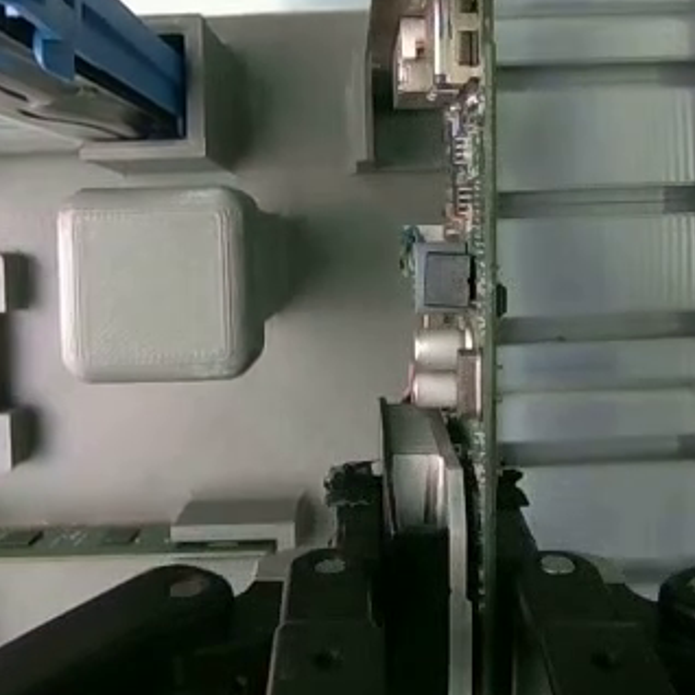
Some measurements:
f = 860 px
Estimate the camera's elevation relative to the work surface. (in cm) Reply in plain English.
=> The camera is 26.7 centimetres above the work surface.
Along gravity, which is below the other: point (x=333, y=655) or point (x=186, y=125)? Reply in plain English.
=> Of point (x=333, y=655) and point (x=186, y=125), point (x=186, y=125) is lower.
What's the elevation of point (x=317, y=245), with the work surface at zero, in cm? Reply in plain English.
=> Point (x=317, y=245) is 0.0 centimetres above the work surface.
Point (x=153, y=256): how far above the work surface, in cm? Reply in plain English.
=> Relative to the work surface, the height of point (x=153, y=256) is 14.1 centimetres.
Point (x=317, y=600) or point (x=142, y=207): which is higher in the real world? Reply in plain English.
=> The one that's higher is point (x=317, y=600).
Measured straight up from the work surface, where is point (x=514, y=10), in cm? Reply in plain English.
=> Point (x=514, y=10) is 0.0 centimetres above the work surface.
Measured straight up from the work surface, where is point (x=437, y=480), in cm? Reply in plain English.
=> Measured up from the work surface, point (x=437, y=480) is at 13.8 centimetres.
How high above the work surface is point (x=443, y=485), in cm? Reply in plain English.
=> Measured up from the work surface, point (x=443, y=485) is at 13.9 centimetres.
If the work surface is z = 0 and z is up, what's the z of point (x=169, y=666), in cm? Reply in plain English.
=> Measured up from the work surface, point (x=169, y=666) is at 17.2 centimetres.
